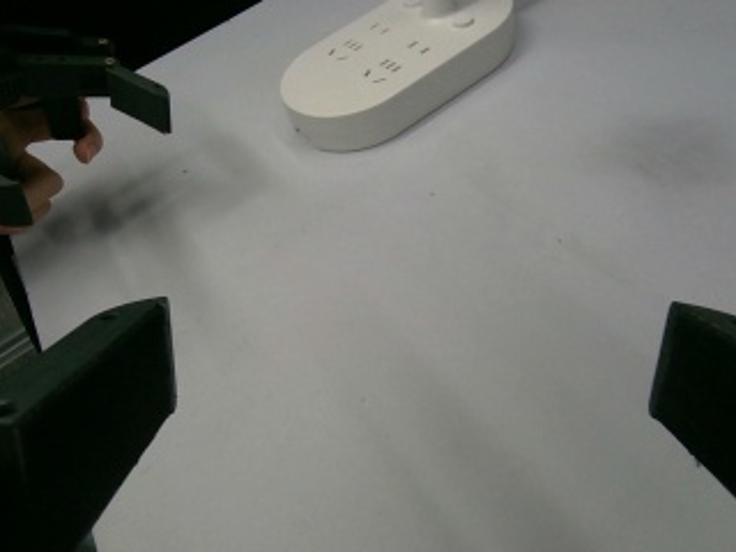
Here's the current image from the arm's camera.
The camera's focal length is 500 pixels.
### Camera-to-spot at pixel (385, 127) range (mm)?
Approximately 318 millimetres

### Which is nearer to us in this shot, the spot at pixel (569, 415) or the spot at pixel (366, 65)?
The spot at pixel (569, 415)

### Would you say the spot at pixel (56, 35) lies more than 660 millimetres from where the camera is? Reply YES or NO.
NO

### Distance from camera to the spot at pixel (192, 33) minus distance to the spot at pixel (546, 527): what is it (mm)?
Approximately 328 millimetres

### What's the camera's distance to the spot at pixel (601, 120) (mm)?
Approximately 293 millimetres

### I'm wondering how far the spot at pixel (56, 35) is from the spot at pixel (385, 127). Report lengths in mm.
Approximately 194 millimetres

